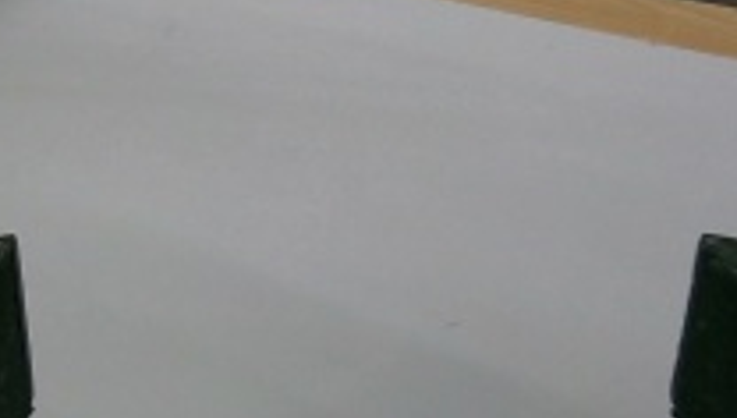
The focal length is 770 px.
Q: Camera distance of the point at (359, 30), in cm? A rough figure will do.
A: About 43 cm
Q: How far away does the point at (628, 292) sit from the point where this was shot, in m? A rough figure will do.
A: About 0.29 m
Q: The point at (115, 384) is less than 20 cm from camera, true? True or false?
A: False
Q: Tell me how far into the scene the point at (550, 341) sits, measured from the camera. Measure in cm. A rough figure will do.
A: About 27 cm
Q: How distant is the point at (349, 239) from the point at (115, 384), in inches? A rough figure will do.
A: About 4 in
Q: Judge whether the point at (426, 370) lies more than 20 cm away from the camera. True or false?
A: True
